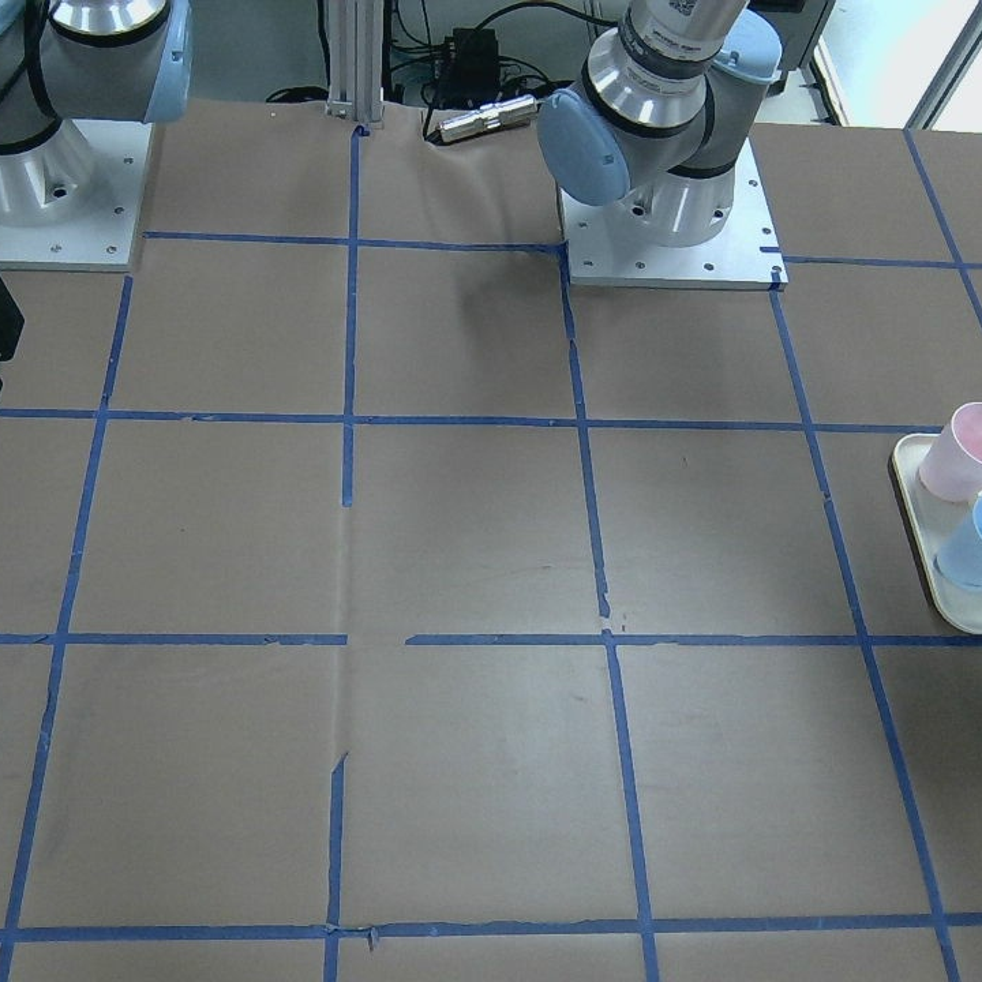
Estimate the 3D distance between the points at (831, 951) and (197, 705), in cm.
54.8
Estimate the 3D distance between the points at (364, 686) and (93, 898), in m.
0.269
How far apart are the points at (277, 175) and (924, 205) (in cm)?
78.9
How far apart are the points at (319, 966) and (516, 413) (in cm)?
54.4
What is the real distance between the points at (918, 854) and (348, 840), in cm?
46.8
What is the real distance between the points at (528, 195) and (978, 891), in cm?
84.5
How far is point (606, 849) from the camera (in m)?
0.773
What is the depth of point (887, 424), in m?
0.997
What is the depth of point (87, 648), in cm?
83.6
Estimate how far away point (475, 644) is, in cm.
85.8
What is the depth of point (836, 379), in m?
1.031
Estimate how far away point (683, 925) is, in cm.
74.7
